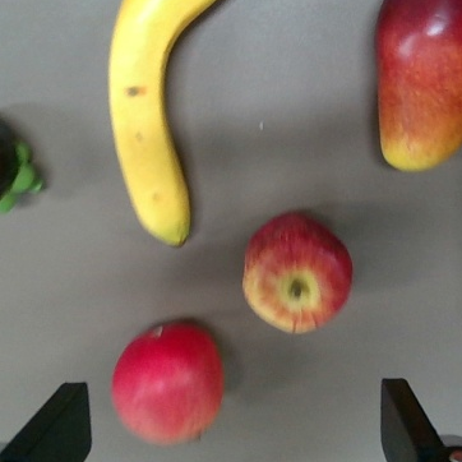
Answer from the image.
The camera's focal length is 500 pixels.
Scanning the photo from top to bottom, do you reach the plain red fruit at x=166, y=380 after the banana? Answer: Yes
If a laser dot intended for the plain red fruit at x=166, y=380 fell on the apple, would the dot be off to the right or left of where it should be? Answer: Right
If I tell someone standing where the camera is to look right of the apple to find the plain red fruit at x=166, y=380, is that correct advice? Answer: No
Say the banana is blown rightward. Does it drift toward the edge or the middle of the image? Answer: The middle
